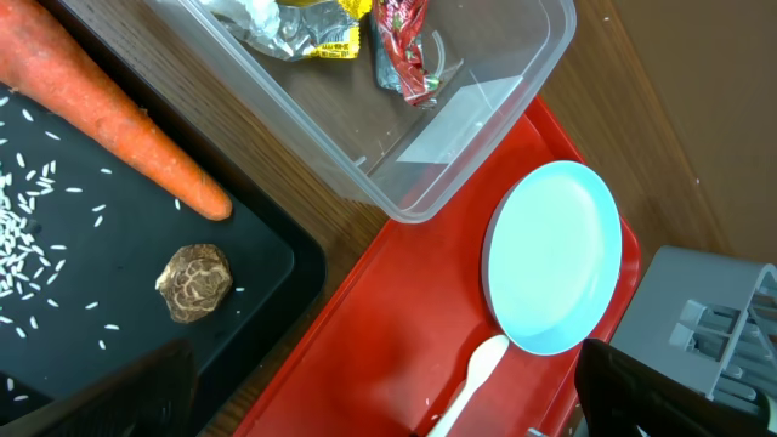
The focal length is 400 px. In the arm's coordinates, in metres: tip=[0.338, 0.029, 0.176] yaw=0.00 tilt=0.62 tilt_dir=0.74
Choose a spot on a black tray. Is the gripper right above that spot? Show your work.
Black tray: at (117, 254)
Spot straight below the gripper: (255, 255)
Offset right in the image ≈ -0.077 m
Offset up in the image ≈ 0.005 m
Image right, in the arm's axes = (cos(yaw), sin(yaw)) = (cos(0.00), sin(0.00)) = (1.000, 0.000)
Image up, in the arm's axes = (-sin(yaw), cos(yaw)) = (0.000, 1.000)
Move = offset right × image right + offset up × image up = -0.077 × (1.000, 0.000) + 0.005 × (0.000, 1.000) = (-0.077, 0.005) m
Target = tip + move = (0.338, 0.029) + (-0.077, 0.005) = (0.261, 0.034) m
Length of the move = √((-0.077)² + 0.005²) = 0.077 m
Lined up (within 0.02 m)? 0.077 ≥ 0.02, so no
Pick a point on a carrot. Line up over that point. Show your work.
Carrot: at (50, 71)
Spot straight below the gripper: (255, 255)
Offset right in the image ≈ -0.096 m
Offset up in the image ≈ 0.095 m
Image right, in the arm's axes = (cos(yaw), sin(yaw)) = (cos(0.00), sin(0.00)) = (1.000, 0.000)
Image up, in the arm's axes = (-sin(yaw), cos(yaw)) = (0.000, 1.000)
Move = offset right × image right + offset up × image up = -0.096 × (1.000, 0.000) + 0.095 × (0.000, 1.000) = (-0.096, 0.095) m
Target = tip + move = (0.338, 0.029) + (-0.096, 0.095) = (0.242, 0.124) m
Length of the move = √((-0.096)² + 0.095²) = 0.135 m
Lined up before the move (within 0.02 m)? 0.135 ≥ 0.02, so no
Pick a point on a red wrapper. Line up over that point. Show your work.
Red wrapper: at (397, 24)
Spot straight below the gripper: (255, 255)
Offset right in the image ≈ 0.096 m
Offset up in the image ≈ 0.163 m
Image right, in the arm's axes = (cos(yaw), sin(yaw)) = (cos(0.00), sin(0.00)) = (1.000, 0.000)
Image up, in the arm's axes = (-sin(yaw), cos(yaw)) = (0.000, 1.000)
Move = offset right × image right + offset up × image up = 0.096 × (1.000, 0.000) + 0.163 × (0.000, 1.000) = (0.096, 0.163) m
Target = tip + move = (0.338, 0.029) + (0.096, 0.163) = (0.434, 0.192) m
Length of the move = √(0.096² + 0.163²) = 0.189 m
Lined up before the move (within 0.02 m)? 0.189 ≥ 0.02, so no
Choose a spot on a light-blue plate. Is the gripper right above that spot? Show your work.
Light-blue plate: at (554, 243)
Spot straight below the gripper: (255, 255)
Offset right in the image ≈ 0.286 m
Offset up in the image ≈ -0.005 m (as if seen from straight overhead; perspective puts the point's pixel above the landing spot)
Image right, in the arm's axes = (cos(yaw), sin(yaw)) = (cos(0.00), sin(0.00)) = (1.000, 0.000)
Image up, in the arm's axes = (-sin(yaw), cos(yaw)) = (0.000, 1.000)
Move = offset right × image right + offset up × image up = 0.286 × (1.000, 0.000) + (-0.005) × (0.000, 1.000) = (0.286, -0.005) m
Target = tip + move = (0.338, 0.029) + (0.286, -0.005) = (0.624, 0.024) m
Length of the move = √(0.286² + (-0.005)²) = 0.286 m
Lined up (within 0.02 m)? 0.286 ≥ 0.02, so no
